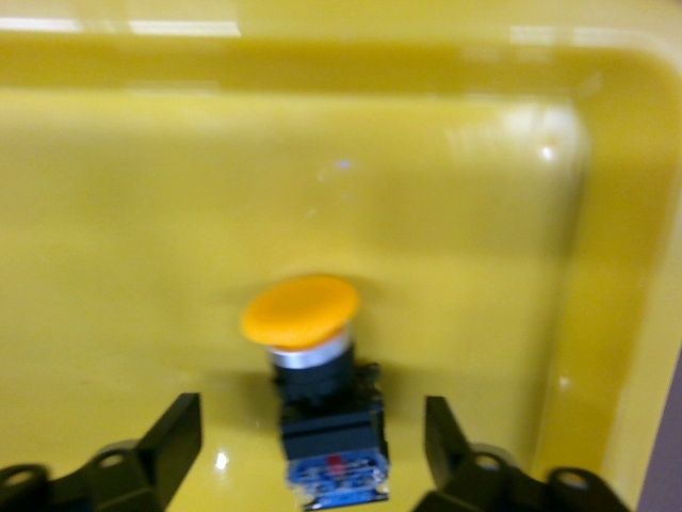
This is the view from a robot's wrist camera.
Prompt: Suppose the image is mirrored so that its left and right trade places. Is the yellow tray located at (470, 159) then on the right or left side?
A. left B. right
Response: A

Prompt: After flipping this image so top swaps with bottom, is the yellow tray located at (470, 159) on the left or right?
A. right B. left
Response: A

